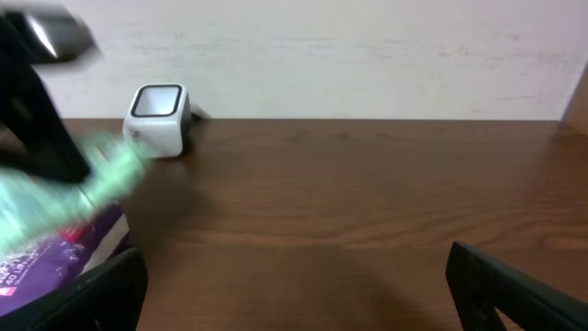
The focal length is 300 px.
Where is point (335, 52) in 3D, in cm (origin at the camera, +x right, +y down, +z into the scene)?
(8.2, -20.5, 54.8)

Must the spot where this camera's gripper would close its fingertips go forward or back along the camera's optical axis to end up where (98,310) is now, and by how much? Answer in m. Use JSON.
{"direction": "back", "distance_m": 0.024}

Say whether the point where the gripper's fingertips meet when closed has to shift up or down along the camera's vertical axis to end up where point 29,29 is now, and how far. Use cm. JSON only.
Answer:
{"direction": "up", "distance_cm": 11.5}

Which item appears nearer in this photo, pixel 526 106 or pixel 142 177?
pixel 142 177

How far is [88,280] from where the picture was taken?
0.240 ft

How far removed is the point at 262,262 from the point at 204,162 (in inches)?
8.71

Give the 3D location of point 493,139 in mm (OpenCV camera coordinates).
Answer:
(363, -45, 530)

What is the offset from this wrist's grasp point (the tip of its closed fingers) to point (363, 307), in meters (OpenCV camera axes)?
(0.062, 0.088, 0.159)

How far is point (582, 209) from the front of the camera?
36.1cm

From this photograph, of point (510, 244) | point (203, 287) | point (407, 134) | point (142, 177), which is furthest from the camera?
point (407, 134)

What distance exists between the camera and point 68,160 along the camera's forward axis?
0.199 m

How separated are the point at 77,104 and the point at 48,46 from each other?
50.2 centimetres

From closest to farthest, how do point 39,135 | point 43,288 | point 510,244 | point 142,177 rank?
point 39,135 < point 43,288 < point 510,244 < point 142,177

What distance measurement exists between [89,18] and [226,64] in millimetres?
246

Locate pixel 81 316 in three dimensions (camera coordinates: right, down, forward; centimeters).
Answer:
(-4.7, 3.4, 6.5)

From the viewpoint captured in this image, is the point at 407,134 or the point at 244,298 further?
the point at 407,134

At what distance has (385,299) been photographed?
0.260 m

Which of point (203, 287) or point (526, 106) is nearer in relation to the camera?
point (203, 287)

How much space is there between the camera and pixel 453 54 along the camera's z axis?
1.794 ft

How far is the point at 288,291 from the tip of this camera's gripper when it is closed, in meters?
0.191

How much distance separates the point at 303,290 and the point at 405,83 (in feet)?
1.505

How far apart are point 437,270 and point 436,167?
0.204 metres

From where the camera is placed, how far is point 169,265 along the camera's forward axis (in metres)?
0.293

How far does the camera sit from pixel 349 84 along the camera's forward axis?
576mm

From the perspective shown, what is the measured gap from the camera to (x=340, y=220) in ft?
1.143

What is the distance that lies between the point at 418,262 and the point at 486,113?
1.509 ft

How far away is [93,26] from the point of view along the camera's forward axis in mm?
525
